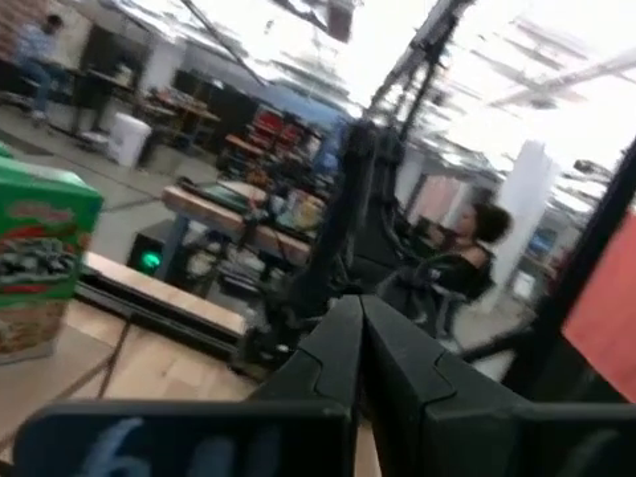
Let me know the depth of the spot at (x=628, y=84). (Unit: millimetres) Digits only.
3405

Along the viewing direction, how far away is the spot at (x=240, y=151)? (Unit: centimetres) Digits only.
507.8

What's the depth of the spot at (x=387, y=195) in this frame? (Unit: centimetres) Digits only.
55.0

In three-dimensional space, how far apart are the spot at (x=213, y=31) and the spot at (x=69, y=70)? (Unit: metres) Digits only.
1.716

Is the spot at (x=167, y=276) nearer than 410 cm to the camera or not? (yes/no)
Yes.

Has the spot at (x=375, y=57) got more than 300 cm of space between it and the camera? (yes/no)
Yes.

